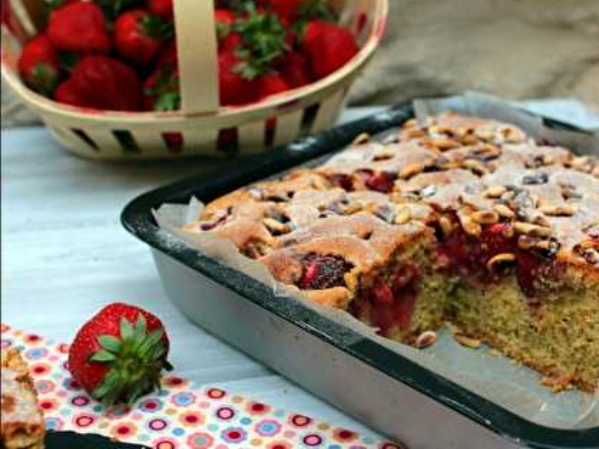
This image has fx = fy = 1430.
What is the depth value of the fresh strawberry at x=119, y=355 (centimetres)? roughly 53.6 cm
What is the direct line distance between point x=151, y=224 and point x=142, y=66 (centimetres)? roughly 14.0 cm
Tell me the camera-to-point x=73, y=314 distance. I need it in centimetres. roughly 60.3 cm
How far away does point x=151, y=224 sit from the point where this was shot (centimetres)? roughly 58.5 cm
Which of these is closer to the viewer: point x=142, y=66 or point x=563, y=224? point x=563, y=224
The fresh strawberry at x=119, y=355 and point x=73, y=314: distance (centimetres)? roughly 7.5 cm
